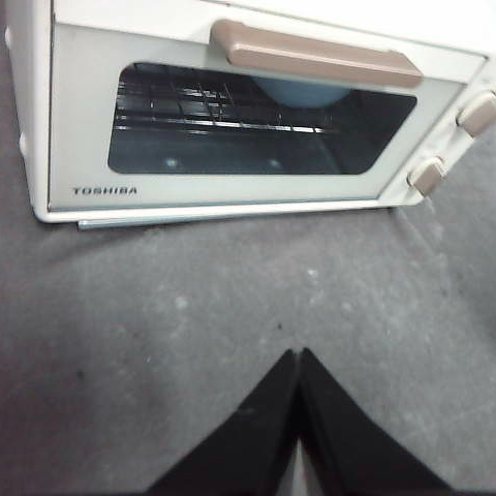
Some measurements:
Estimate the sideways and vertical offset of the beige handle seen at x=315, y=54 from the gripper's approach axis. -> It's 8 millimeters to the right and 80 millimeters up in the gripper's frame.
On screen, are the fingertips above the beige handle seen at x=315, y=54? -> No.
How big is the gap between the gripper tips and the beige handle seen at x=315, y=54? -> It measures 191 millimeters.
